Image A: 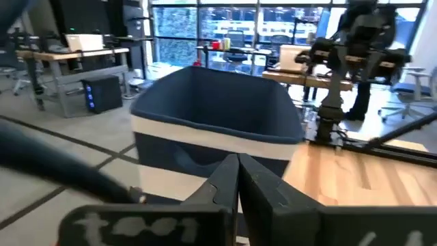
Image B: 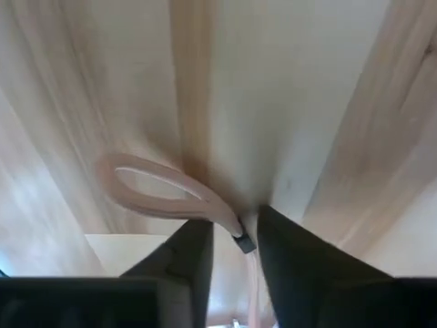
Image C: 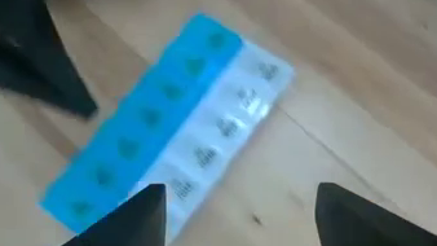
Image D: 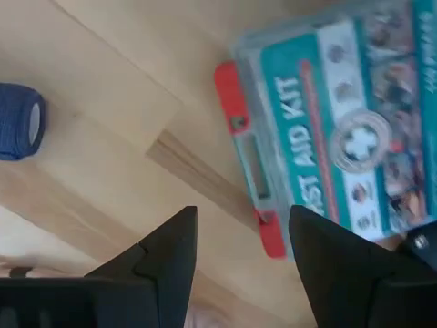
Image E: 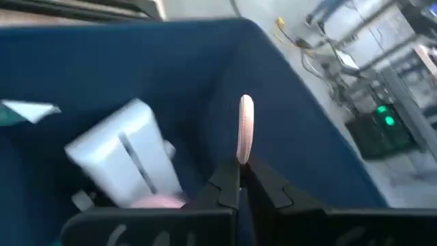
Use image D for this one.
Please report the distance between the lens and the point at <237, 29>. 0.2 m
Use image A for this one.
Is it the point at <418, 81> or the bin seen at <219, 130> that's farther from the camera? the point at <418, 81>
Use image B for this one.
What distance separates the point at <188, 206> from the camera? 0.1 m
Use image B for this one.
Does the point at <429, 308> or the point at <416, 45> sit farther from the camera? the point at <416, 45>
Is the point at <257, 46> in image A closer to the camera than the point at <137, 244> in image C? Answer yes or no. no
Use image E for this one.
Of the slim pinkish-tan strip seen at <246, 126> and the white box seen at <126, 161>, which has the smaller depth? the slim pinkish-tan strip
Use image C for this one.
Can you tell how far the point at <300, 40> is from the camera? 0.4 m
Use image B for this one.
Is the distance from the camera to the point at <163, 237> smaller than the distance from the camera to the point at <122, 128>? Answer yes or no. no
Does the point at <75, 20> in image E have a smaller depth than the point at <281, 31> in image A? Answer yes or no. yes
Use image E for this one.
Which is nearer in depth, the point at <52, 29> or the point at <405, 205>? the point at <52, 29>
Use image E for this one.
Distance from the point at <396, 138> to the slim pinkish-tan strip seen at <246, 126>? 2.9 m
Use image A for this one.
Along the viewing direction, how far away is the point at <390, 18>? 0.5 m
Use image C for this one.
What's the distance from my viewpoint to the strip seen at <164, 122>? 0.3 m
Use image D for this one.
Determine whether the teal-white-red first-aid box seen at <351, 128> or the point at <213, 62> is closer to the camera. the teal-white-red first-aid box seen at <351, 128>
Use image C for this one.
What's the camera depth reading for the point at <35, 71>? 0.2 m
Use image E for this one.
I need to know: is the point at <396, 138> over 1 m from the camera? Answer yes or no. yes
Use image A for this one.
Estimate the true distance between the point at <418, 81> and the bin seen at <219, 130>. 5.2 m
